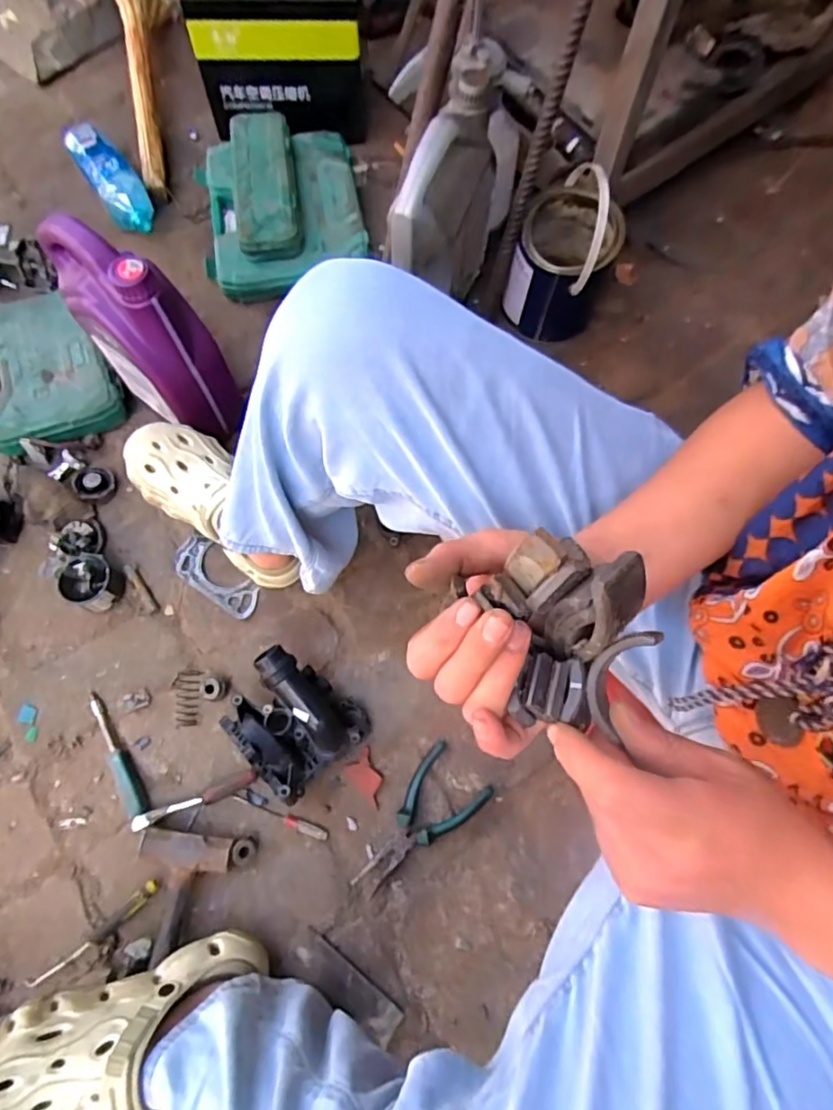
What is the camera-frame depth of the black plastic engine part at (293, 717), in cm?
68.8
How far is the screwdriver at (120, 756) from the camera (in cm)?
70.4
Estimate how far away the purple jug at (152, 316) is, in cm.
73.7
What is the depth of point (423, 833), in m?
0.674
